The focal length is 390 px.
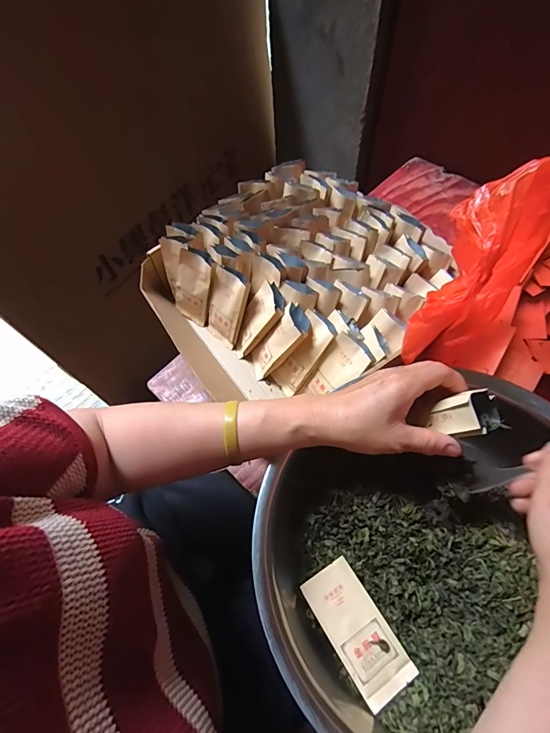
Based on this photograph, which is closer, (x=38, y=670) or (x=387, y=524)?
(x=38, y=670)

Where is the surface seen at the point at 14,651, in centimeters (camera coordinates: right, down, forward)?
(-12.9, 14.1, 19.3)

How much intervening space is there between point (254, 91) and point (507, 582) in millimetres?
1327

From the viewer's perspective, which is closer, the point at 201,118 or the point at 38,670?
the point at 38,670

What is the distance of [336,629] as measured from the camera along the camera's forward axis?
0.358 m

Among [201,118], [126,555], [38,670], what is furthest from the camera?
[201,118]

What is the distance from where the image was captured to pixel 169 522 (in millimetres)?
483

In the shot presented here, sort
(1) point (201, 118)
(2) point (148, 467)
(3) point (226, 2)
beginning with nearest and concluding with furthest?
(2) point (148, 467) < (3) point (226, 2) < (1) point (201, 118)

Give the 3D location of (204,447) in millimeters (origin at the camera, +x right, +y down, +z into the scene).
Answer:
(-64, 73, 352)

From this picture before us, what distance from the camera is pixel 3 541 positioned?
205mm

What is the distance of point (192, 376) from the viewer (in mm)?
527

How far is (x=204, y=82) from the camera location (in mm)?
1099

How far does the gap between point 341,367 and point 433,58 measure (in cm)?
53.7

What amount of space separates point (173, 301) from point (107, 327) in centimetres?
28.8

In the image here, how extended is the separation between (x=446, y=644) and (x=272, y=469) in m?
0.220

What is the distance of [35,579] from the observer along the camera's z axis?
0.689 ft

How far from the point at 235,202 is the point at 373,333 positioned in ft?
0.876

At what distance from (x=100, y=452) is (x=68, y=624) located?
5.44 inches

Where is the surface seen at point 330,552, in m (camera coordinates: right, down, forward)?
(0.057, 0.192, 0.401)

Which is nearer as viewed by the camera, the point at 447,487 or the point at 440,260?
the point at 447,487

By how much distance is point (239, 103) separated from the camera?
1206 millimetres

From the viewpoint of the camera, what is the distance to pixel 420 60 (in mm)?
620

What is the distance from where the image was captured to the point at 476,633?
0.342 m
